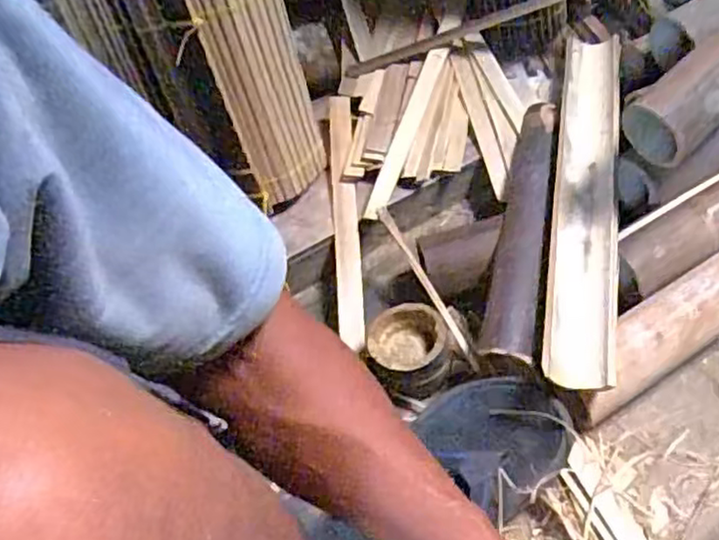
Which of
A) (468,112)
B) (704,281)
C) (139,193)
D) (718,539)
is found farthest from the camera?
(468,112)

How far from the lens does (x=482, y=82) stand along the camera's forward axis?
0.808 metres

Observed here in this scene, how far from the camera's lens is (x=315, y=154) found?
78.8 centimetres

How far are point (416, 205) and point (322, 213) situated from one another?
0.104 m

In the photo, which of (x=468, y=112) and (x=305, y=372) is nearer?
(x=305, y=372)

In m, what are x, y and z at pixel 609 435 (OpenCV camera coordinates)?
(0.240, 0.158, 0.622)

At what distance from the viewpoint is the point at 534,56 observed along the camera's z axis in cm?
84.2

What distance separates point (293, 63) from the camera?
740mm

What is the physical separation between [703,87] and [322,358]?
1.541ft

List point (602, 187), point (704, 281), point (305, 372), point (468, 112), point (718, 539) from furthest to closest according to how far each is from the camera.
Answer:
point (468, 112) → point (602, 187) → point (704, 281) → point (718, 539) → point (305, 372)

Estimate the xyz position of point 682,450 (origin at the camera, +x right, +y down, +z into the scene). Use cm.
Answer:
(30.5, 17.0, 60.2)

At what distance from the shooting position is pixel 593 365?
57.4 centimetres

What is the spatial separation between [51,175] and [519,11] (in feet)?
2.284

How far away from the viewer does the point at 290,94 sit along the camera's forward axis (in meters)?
0.748

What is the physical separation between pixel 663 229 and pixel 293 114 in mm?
412

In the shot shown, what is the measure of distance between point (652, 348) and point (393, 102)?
0.414 meters

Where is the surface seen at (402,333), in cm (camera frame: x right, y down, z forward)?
(4.7, 6.3, 68.5)

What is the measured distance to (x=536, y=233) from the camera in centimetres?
69.8

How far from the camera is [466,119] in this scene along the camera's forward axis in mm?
811

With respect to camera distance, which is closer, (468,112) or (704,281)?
(704,281)

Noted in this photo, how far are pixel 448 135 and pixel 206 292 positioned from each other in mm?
521

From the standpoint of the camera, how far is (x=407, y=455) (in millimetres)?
374

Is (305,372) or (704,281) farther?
(704,281)
